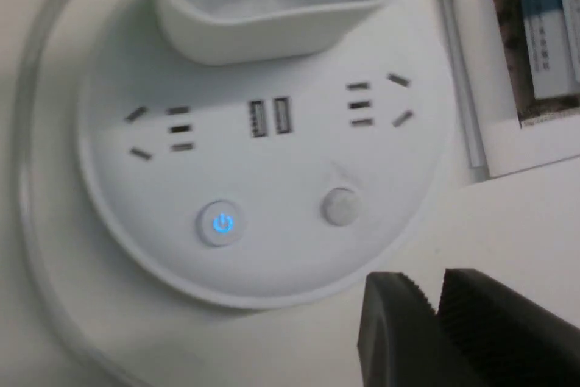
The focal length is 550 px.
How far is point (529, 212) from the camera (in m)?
0.23
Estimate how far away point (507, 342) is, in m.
0.09
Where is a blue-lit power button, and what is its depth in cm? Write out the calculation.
Location: (220, 218)
Edge pixels: (198, 234), (241, 213)
Size in pixels = sqrt((241 - 198)**2 + (234 - 213)**2) = 48 px
True size ~ 1.7 cm
Distance from the camera = focal length * true size / size in pixels = 550 * 1.7 / 48 = 19.5 cm
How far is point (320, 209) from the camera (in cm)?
19.1
